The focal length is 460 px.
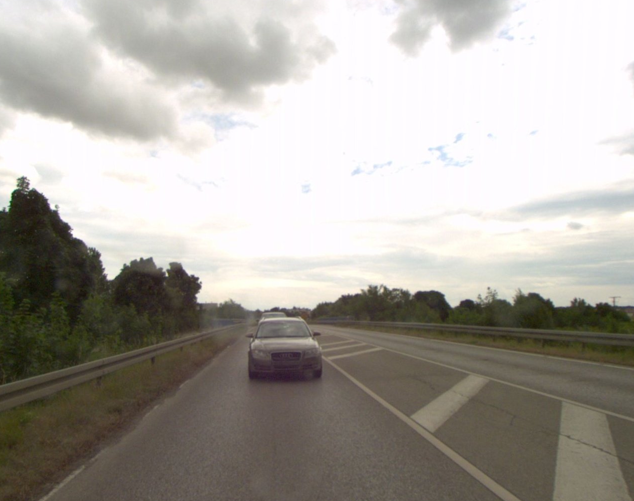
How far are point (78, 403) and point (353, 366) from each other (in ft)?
26.8

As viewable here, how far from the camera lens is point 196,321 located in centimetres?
4678

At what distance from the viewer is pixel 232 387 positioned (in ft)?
32.5

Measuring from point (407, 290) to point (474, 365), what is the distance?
4357 centimetres

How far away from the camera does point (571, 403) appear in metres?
7.80

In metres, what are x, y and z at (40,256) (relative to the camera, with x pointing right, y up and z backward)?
(-11.07, -0.21, -17.26)

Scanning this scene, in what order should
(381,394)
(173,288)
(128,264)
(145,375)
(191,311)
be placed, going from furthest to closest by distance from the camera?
(191,311)
(173,288)
(128,264)
(145,375)
(381,394)

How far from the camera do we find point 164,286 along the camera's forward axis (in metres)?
40.2

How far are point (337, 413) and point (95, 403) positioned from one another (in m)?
4.10

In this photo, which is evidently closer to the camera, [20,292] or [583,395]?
[583,395]

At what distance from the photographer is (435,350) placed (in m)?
18.0

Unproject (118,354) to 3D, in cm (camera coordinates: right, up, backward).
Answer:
(-643, -333, -1376)

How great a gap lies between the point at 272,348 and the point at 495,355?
902cm

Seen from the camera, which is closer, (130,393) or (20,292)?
(130,393)

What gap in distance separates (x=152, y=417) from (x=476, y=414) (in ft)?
17.0

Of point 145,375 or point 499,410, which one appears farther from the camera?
point 145,375

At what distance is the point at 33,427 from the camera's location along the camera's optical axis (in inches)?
216

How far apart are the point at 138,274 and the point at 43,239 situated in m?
22.9

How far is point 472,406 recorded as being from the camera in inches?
302

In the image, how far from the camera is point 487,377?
424 inches

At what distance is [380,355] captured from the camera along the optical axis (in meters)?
16.6

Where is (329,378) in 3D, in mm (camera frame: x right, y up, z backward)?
(265, -3207, -11170)

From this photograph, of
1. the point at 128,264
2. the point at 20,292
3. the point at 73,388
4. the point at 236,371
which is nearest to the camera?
the point at 73,388
